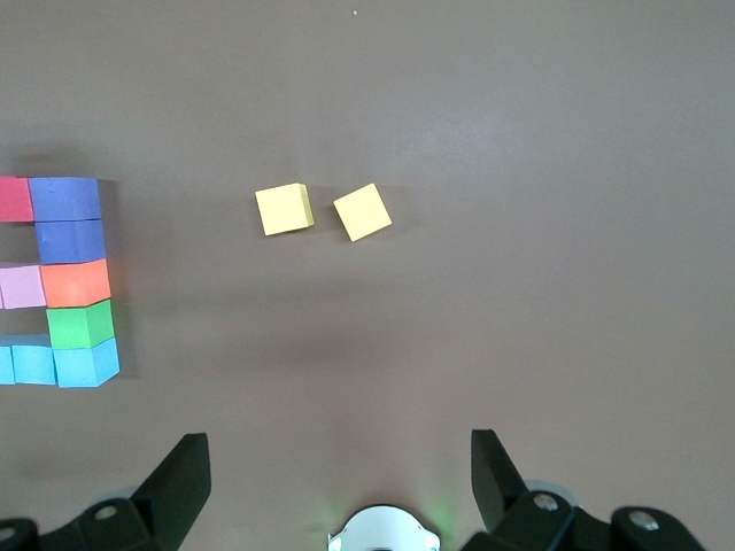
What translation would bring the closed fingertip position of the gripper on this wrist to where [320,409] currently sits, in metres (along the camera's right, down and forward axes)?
(-0.069, 0.155, 0.558)

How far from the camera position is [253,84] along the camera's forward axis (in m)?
0.639

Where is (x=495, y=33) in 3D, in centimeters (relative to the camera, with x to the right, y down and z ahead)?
(17.5, -34.1, 61.6)

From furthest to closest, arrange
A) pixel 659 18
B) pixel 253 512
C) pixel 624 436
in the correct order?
pixel 253 512
pixel 624 436
pixel 659 18

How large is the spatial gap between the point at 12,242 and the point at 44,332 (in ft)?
0.490

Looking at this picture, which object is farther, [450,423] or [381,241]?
[450,423]

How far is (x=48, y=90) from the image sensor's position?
0.650 metres

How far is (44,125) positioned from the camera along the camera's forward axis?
25.94 inches

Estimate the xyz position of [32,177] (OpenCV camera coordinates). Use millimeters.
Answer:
(-517, -154, 675)

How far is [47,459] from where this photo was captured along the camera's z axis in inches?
29.72

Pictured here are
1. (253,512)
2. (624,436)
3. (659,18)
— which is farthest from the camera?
(253,512)

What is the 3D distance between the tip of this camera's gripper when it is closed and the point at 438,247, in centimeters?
52.9

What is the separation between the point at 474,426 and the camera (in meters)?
0.718

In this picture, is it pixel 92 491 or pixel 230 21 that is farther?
pixel 92 491

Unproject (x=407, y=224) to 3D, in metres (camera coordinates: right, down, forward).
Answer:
(0.055, -0.079, 0.666)

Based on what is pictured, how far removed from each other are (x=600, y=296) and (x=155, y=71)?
74.0 cm

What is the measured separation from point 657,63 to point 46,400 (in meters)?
1.077

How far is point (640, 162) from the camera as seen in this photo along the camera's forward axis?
63.9cm

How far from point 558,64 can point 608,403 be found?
20.48 inches

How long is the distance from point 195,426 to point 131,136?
0.470m

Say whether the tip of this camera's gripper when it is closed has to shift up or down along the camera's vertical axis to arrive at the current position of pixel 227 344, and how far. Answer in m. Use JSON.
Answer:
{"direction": "down", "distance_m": 0.048}

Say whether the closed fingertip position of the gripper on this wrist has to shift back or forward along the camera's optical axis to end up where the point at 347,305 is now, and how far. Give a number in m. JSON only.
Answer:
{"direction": "forward", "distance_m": 0.527}

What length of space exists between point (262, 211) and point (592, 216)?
47.8 centimetres

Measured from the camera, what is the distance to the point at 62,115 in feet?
2.151

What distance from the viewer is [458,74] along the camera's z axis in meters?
0.627

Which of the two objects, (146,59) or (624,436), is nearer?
(146,59)

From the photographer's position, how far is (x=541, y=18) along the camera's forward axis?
61.1 centimetres
